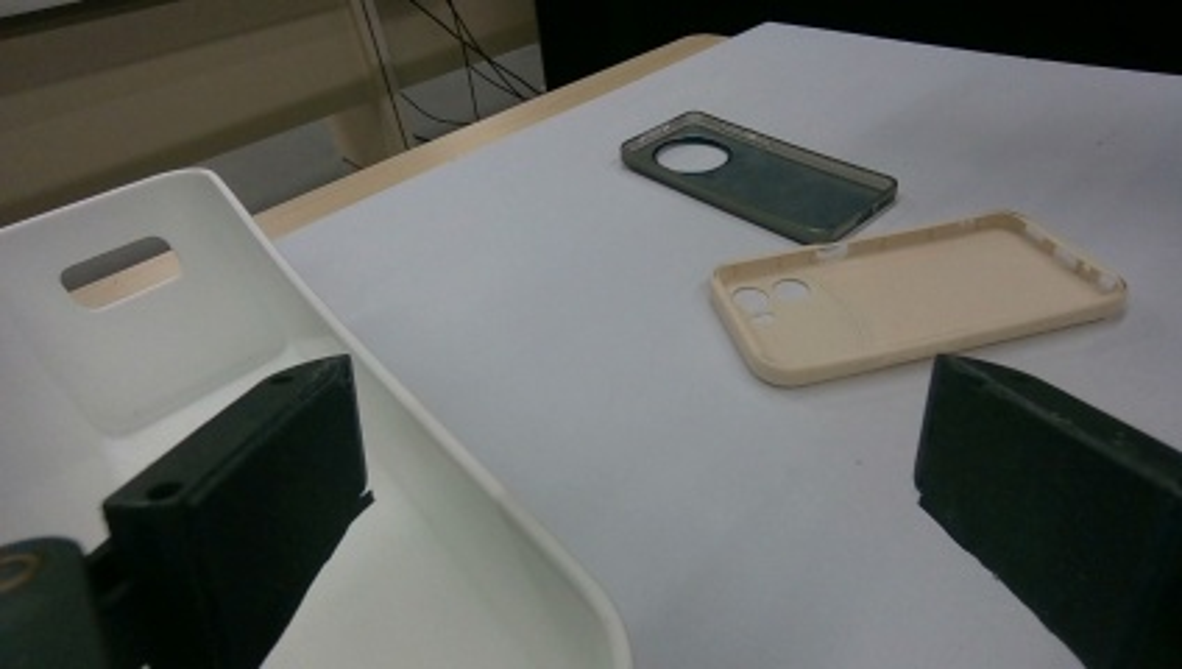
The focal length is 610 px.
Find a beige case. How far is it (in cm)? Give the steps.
Position in the image: (921, 294)
Edges: (727, 332), (1085, 258)
Size in pixels = √((1085 - 727)² + (332 - 258)²) = 366 px
True size ≈ 17.5 cm
Depth = focal length × true size / size in pixels = 610 × 17.5 / 366 = 29.2 cm
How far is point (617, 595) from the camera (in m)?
0.194
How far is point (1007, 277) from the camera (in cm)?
29.3
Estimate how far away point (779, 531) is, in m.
0.205
